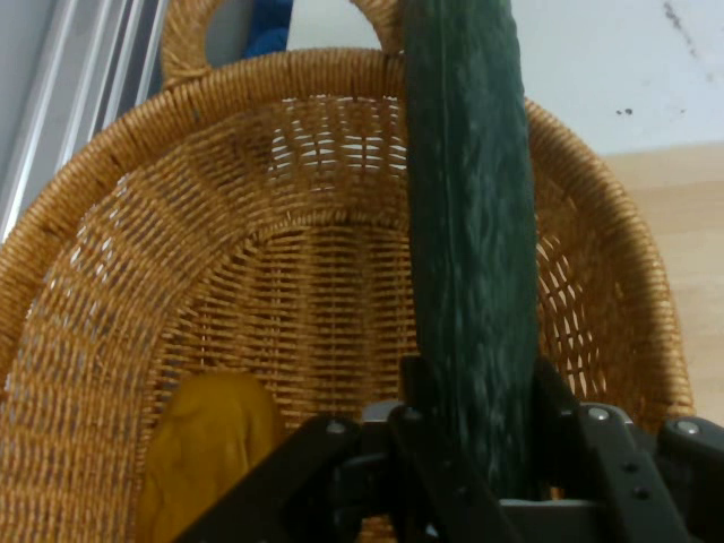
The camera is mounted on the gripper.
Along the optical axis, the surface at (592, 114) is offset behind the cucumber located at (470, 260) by 0.189 m.
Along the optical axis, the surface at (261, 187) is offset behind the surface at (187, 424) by 0.073 m.
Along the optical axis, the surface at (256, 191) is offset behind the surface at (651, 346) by 0.093 m.
